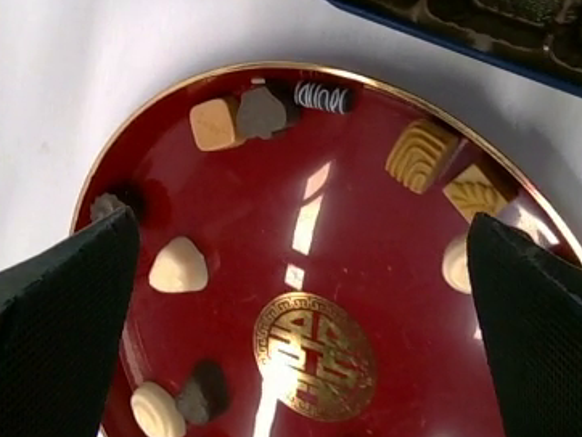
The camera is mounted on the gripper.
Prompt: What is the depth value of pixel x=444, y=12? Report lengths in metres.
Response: ~0.209 metres.

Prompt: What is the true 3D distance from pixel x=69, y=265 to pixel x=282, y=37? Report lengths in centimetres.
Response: ~20.4 centimetres.

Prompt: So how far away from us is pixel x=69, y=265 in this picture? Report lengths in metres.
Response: ~0.111 metres.

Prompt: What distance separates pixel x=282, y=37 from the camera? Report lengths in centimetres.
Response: ~28.9 centimetres.

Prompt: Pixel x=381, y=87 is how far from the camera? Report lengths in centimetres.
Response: ~24.4 centimetres.

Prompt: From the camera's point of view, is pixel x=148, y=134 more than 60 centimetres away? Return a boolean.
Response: False

